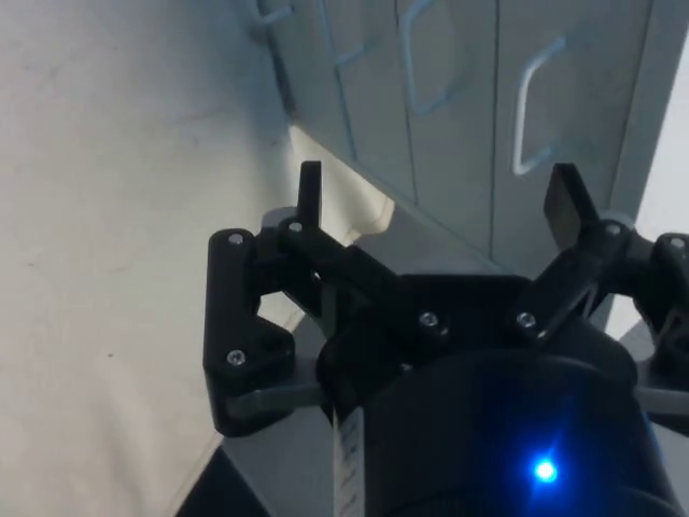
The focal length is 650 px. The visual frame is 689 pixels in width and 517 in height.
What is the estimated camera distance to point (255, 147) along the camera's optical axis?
1.935ft

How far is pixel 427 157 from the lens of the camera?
0.452 metres

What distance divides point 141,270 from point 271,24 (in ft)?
0.804

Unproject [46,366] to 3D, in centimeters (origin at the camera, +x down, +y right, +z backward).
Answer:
(8.6, -26.8, -59.1)

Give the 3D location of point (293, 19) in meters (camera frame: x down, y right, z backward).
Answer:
(-0.186, -0.039, -0.488)

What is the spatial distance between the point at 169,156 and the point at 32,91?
0.396 feet

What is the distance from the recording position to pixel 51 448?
25.55 inches

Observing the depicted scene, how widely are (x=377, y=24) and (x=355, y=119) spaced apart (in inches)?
4.30

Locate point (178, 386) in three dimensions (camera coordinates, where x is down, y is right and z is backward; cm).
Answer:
(12.7, -18.5, -72.2)

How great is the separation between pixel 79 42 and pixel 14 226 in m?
0.147

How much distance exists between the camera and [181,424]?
76.2 centimetres

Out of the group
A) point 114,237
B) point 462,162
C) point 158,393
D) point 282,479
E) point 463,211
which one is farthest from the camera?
point 282,479

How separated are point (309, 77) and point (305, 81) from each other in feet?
0.039

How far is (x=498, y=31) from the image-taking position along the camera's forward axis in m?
0.323

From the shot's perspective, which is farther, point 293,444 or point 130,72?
point 293,444

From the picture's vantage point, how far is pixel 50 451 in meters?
0.651

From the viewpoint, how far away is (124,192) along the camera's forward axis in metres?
0.539

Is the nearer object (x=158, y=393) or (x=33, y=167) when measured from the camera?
(x=33, y=167)

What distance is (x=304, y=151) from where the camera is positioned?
2.041 ft

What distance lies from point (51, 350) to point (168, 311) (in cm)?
11.1

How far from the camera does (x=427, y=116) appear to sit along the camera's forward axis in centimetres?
42.0

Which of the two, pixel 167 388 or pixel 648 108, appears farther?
pixel 167 388

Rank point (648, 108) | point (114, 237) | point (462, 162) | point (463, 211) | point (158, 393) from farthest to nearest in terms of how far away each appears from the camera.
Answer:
point (158, 393) > point (114, 237) > point (463, 211) > point (462, 162) > point (648, 108)
